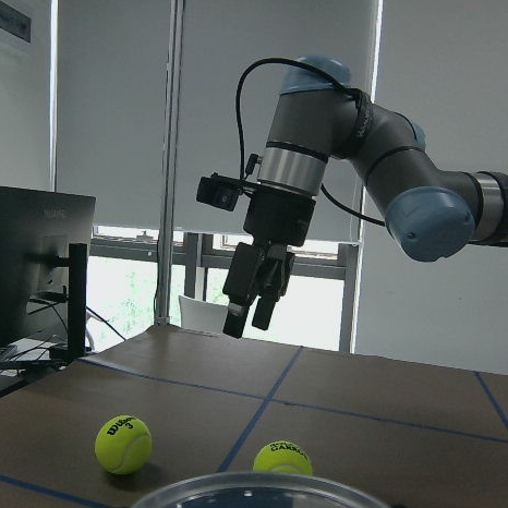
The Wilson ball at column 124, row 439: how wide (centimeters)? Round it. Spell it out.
seven centimetres
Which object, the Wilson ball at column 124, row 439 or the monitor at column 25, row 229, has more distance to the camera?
the monitor
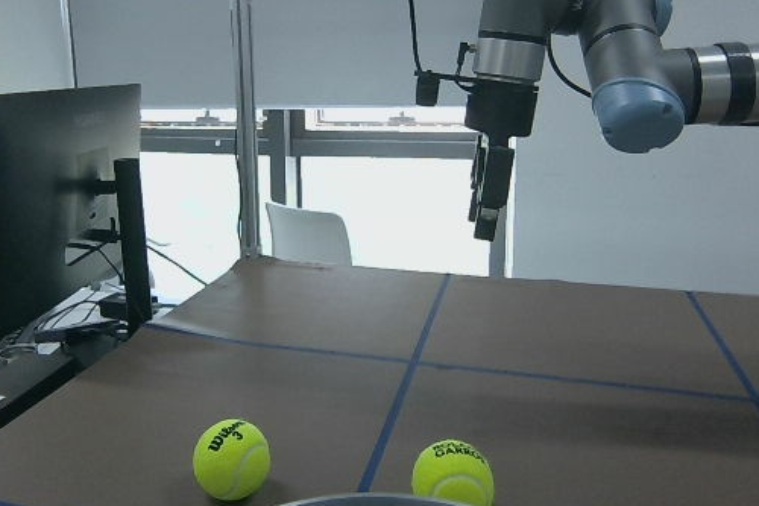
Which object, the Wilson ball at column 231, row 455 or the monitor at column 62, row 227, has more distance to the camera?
the monitor
